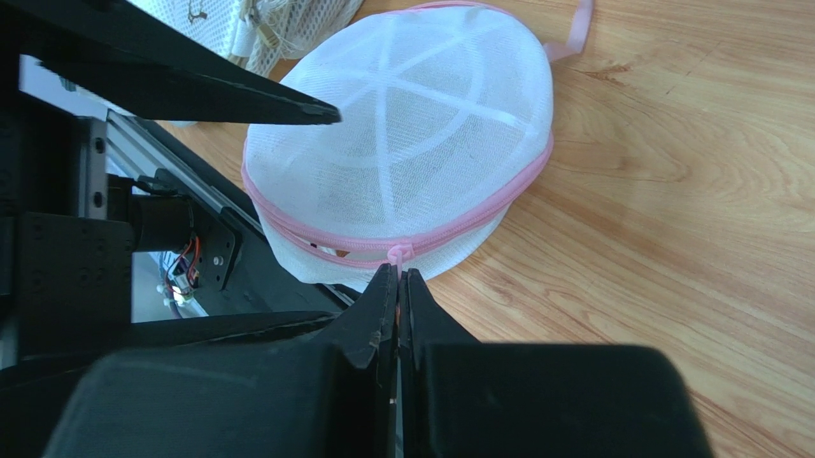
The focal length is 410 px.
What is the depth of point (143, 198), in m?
0.427
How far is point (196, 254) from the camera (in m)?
0.463
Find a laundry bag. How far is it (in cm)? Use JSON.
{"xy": [389, 186], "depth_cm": 16.9}
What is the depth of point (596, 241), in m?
0.234
